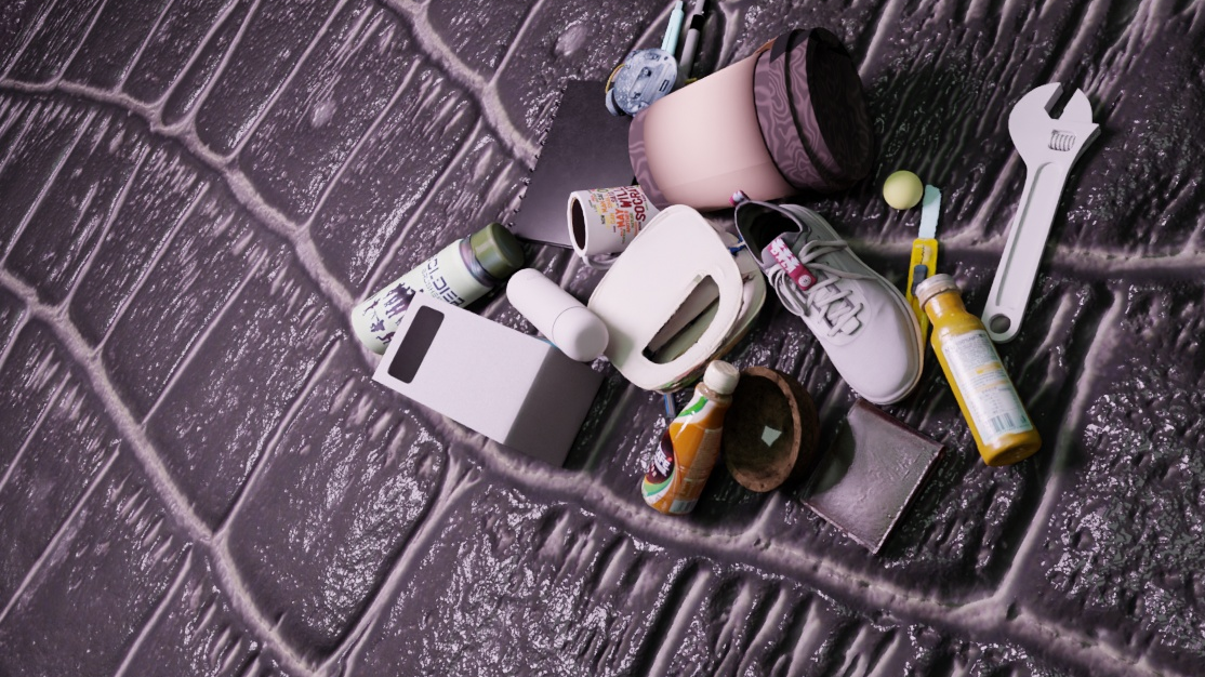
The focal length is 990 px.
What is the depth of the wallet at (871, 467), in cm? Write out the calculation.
Opposite edges: (902, 423), (837, 529)
Physical span across the line of sight ~ 11.8 cm
Span in the image = sqrt((902 - 837)**2 + (529 - 423)**2) = 124 px
Distance from the camera = focal length * physical span / span in the image = 990 * 11.8 / 124 = 94.2 cm
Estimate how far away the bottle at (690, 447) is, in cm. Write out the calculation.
Opposite edges: (726, 361), (660, 512)
Physical span across the line of sight ~ 16.4 cm
Span in the image = sqrt((726 - 660)**2 + (512 - 361)**2) = 165 px
Distance from the camera = focal length * physical span / span in the image = 990 * 16.4 / 165 = 98.4 cm
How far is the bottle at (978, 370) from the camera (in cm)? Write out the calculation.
Opposite edges: (927, 278), (1019, 462)
Physical span across the line of sight ~ 19.1 cm
Span in the image = sqrt((1019 - 927)**2 + (462 - 278)**2) = 206 px
Distance from the camera = focal length * physical span / span in the image = 990 * 19.1 / 206 = 91.8 cm
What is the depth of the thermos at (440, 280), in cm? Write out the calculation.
Opposite edges: (359, 341), (516, 237)
Physical span across the line of sight ~ 24.1 cm
Span in the image = sqrt((516 - 359)**2 + (341 - 237)**2) = 188 px
Distance from the camera = focal length * physical span / span in the image = 990 * 24.1 / 188 = 126.9 cm
